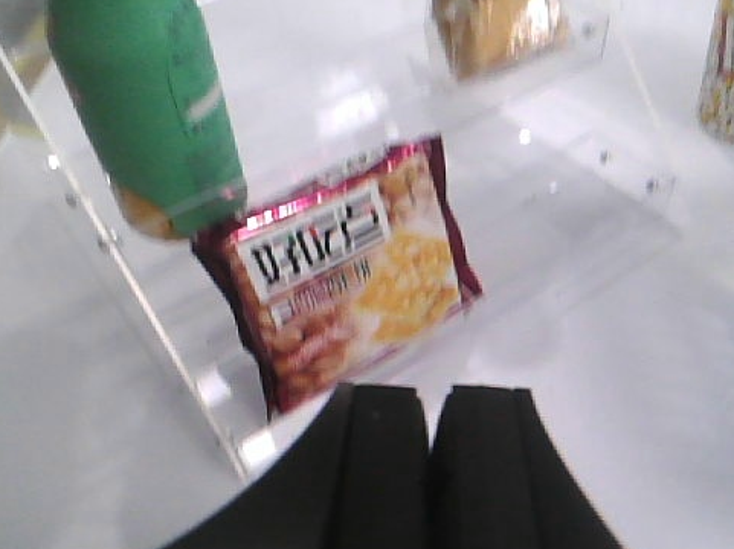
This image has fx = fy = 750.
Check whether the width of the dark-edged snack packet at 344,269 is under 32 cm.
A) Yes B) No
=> A) Yes
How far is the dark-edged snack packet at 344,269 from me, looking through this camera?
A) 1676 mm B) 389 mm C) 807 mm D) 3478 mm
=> B) 389 mm
